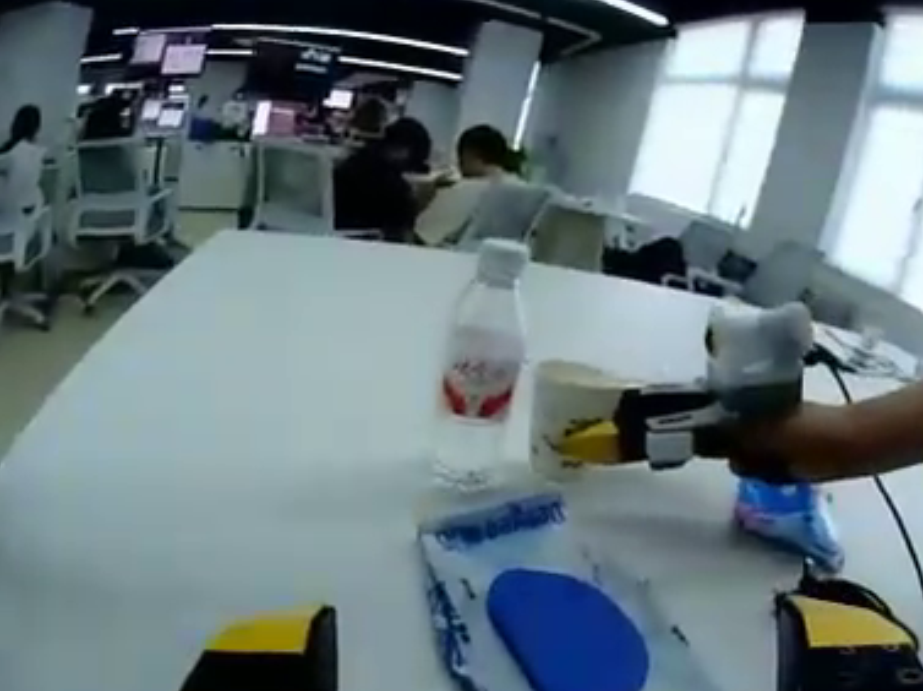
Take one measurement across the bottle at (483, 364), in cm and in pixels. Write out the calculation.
Real span ≈ 4.8 cm
Endpoints: (447, 356), (518, 372)
Apparent span = √((518 − 447)² + (372 − 356)²) = 73 px
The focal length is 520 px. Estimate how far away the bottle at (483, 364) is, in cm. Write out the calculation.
Depth = focal length × real span / apparent span = 520 × 4.8 / 73 = 34.2 cm
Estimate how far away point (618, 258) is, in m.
2.86
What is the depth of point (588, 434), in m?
0.36
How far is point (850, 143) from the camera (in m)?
2.41
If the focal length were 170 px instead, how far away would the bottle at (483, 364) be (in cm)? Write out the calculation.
Depth = focal length × real span / apparent span = 170 × 4.8 / 73 = 11.2 cm
